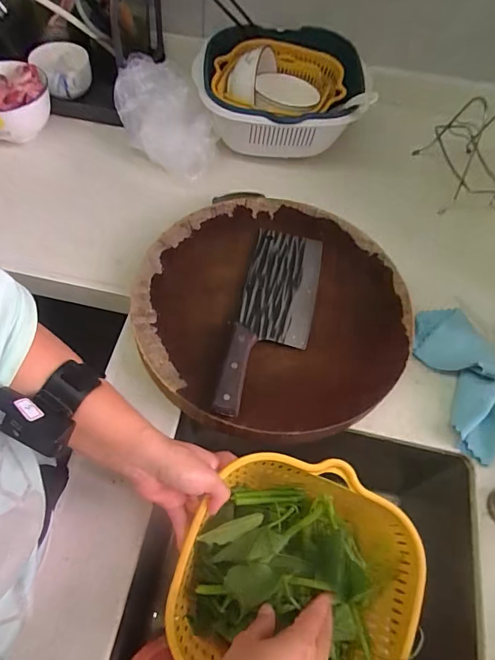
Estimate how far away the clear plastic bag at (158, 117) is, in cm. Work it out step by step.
Endpoints: (117, 75), (211, 156)
Physical span ≈ 20.5 cm
Span in pixels = sqrt((211 - 117)^2 + (156 - 75)^2) = 124 px
Focal length ≈ 420 px
Distance from the camera = focal length * physical span / span in pixels = 420 * 20.5 / 124 = 69.4 cm
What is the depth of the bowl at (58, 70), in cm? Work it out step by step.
Endpoints: (27, 61), (90, 61)
Physical span ≈ 11.4 cm
Span in pixels = 90 - 27 = 63 px
Distance from the camera = focal length * physical span / span in pixels = 420 * 11.4 / 63 = 76.0 cm
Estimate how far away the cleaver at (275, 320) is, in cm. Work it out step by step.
Endpoints: (286, 233), (235, 417)
Physical span ≈ 24.3 cm
Span in pixels = sqrt((286 - 235)^2 + (417 - 233)^2) = 191 px
Distance from the camera = focal length * physical span / span in pixels = 420 * 24.3 / 191 = 53.4 cm
